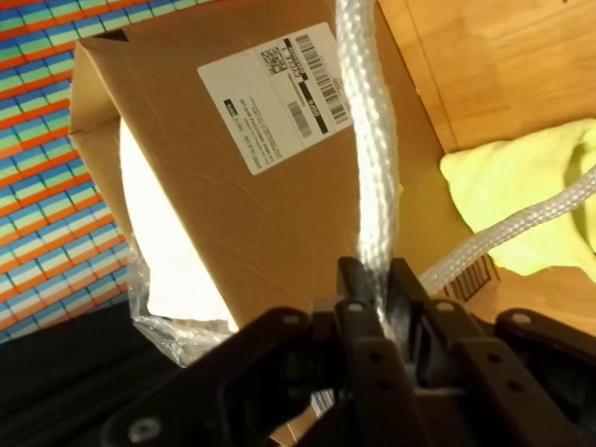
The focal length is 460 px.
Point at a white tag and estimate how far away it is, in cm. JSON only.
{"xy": [274, 84], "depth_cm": 42.4}
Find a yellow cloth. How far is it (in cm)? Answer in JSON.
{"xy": [503, 176], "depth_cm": 44.0}
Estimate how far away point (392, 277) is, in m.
0.16
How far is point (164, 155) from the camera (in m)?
0.36
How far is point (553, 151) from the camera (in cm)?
39.0
